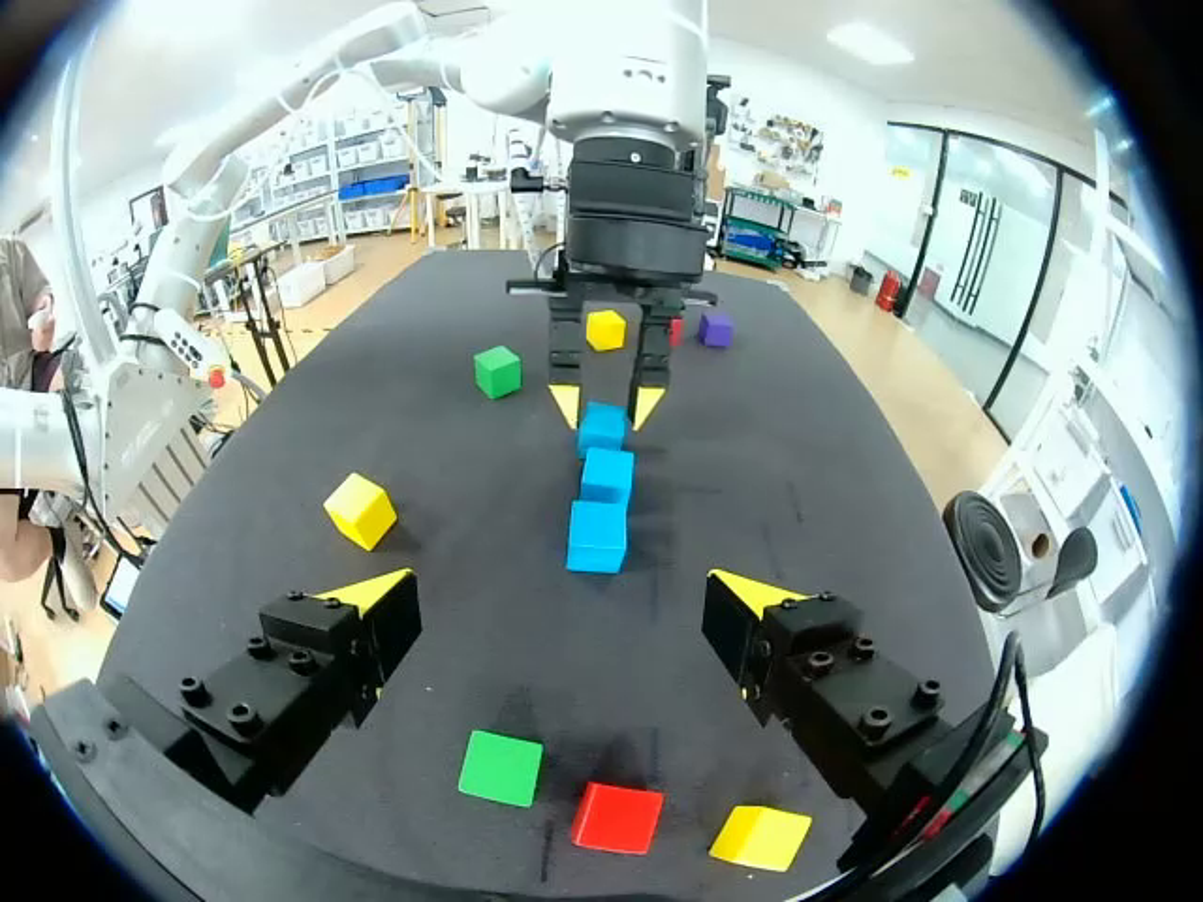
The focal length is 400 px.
Is a leftward move in the image the correct choice for getting from the purple cube near (717, 329) to the small green cube near (499, 367)? yes
Suppose the small green cube near (499, 367) is rotated so it points at the purple cube near (717, 329). Does it then point left or right in the camera's view? right
